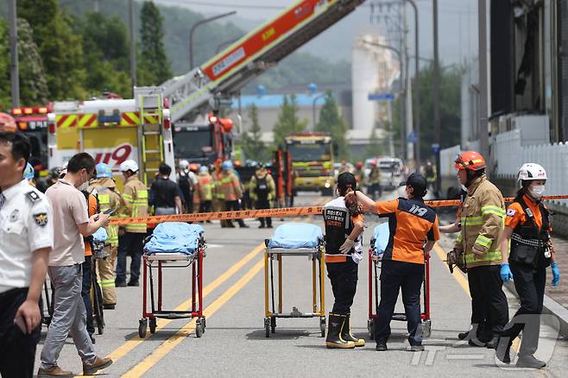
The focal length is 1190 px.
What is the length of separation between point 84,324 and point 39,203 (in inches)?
124

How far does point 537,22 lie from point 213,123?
36.8 feet

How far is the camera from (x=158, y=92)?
2464 cm

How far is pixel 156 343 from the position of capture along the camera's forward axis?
11.5 m

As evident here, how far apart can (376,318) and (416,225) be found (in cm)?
97

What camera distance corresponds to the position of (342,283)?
11.0 metres

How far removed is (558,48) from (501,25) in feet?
40.3

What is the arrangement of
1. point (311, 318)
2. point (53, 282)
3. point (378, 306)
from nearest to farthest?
point (53, 282) < point (378, 306) < point (311, 318)

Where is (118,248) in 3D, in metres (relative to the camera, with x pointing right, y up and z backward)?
(-2.36, -0.86, -17.00)

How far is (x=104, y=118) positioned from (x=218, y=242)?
3.71 meters

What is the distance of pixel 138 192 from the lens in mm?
16516

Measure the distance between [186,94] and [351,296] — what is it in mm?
26518

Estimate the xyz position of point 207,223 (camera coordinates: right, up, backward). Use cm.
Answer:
(-219, -98, -3403)

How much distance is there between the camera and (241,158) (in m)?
48.3

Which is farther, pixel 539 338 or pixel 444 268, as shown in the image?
pixel 444 268

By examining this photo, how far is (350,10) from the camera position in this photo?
114 ft

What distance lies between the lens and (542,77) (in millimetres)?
37156

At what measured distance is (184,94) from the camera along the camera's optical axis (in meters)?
37.0

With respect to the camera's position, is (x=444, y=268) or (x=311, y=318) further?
(x=444, y=268)

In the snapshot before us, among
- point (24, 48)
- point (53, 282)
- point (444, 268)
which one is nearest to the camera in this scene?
point (53, 282)

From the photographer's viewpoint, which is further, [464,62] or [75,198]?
[464,62]

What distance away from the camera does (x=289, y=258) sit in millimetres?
21344

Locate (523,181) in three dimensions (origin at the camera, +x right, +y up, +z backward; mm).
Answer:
(2036, 62, -10109)
